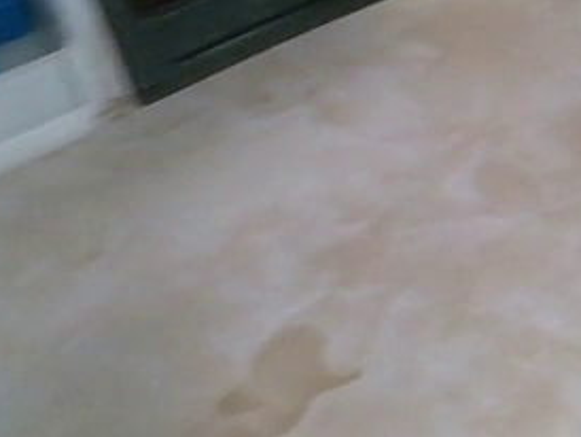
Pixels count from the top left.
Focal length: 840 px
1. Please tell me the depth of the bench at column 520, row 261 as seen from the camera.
Around 28.6 centimetres.
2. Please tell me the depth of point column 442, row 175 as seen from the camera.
Around 30.2 centimetres.
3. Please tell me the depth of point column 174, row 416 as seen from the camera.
Around 26.0 centimetres.
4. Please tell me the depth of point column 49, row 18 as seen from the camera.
Around 29.2 centimetres.
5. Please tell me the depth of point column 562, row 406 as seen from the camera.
Around 26.2 centimetres.
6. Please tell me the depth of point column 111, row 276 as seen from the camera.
Around 28.1 centimetres.
